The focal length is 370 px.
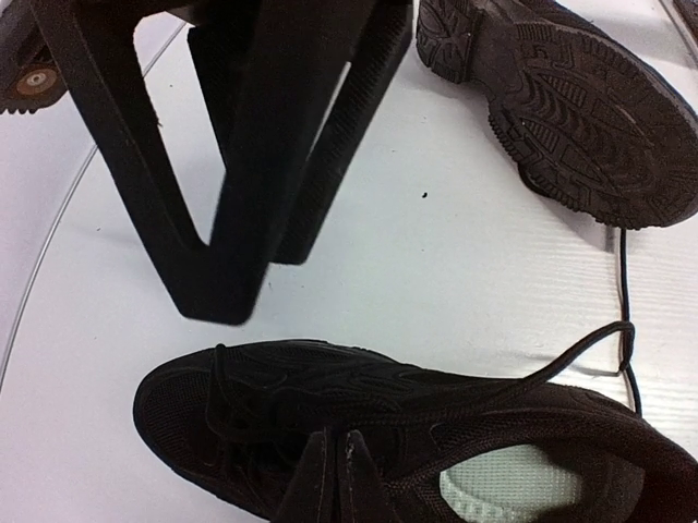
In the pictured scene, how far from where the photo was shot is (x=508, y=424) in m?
0.108

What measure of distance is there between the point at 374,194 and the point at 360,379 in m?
0.147

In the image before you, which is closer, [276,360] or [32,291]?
[276,360]

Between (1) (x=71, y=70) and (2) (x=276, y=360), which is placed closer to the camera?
(1) (x=71, y=70)

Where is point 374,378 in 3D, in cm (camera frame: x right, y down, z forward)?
(1.5, 5.3, 15.2)

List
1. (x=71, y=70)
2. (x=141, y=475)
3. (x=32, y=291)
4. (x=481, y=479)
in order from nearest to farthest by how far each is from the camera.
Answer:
(x=71, y=70), (x=481, y=479), (x=141, y=475), (x=32, y=291)

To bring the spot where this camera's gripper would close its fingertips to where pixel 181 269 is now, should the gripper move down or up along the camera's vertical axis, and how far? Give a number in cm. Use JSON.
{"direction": "up", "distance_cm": 4.8}

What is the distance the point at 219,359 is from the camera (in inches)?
7.26

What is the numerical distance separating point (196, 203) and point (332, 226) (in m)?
0.131

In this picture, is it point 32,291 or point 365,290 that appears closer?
point 365,290

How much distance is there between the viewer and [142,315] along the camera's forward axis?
275 millimetres

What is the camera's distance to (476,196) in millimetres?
240

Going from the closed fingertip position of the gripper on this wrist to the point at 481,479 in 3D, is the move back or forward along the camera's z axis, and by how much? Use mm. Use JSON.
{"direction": "forward", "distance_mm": 41}

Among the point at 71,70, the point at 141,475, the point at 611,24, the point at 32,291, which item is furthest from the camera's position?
the point at 32,291

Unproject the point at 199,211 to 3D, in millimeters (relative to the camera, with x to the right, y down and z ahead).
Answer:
(-121, -37, 302)

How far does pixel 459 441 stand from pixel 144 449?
0.784ft

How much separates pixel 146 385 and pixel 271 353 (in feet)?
0.247

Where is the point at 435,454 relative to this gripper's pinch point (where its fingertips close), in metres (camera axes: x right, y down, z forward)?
(0.029, 0.010, 0.007)

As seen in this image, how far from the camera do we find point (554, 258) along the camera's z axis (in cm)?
20.9

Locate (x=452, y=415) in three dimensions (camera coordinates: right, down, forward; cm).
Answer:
(3.8, 5.4, 11.2)

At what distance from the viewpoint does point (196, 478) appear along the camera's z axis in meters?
0.153

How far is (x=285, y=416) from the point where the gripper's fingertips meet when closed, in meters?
0.053

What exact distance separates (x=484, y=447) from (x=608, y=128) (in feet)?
0.544

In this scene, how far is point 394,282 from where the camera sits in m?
0.232

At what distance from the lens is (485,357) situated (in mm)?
198

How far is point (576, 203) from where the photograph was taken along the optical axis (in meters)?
0.197

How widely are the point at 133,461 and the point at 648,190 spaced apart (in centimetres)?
38.3
